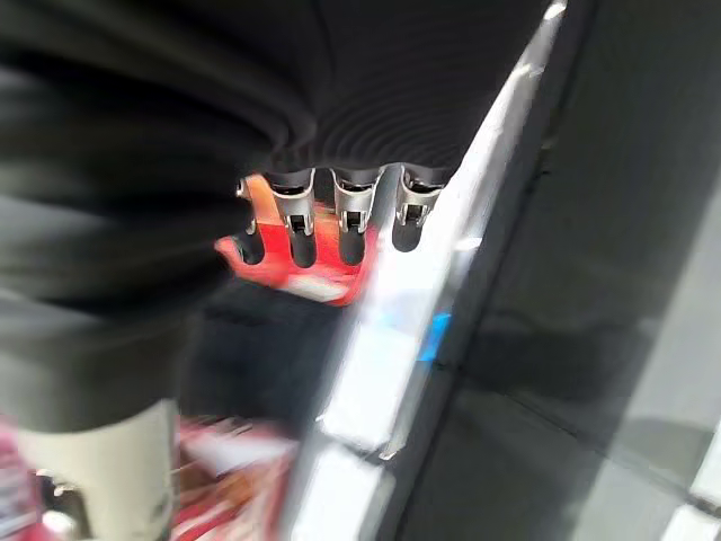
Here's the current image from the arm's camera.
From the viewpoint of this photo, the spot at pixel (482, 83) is 6.9 centimetres away.
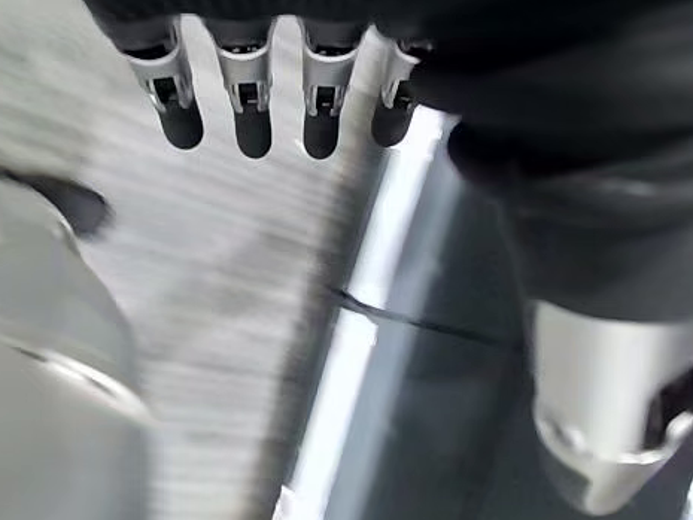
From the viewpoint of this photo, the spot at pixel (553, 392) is 7.2 centimetres away.
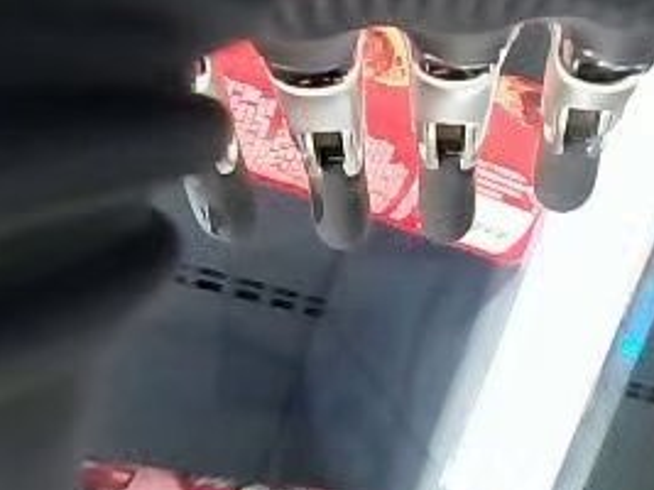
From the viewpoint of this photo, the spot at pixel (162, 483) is 33.3 centimetres away.
